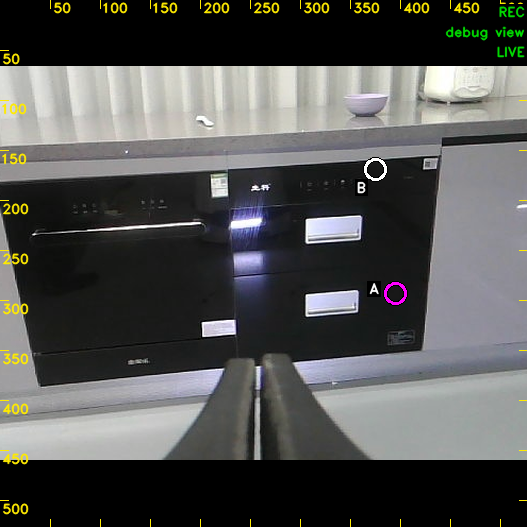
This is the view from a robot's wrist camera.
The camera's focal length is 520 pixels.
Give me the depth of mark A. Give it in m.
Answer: approximately 1.60 m
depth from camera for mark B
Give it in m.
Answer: approximately 1.44 m
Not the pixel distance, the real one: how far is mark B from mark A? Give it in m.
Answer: approximately 0.39 m
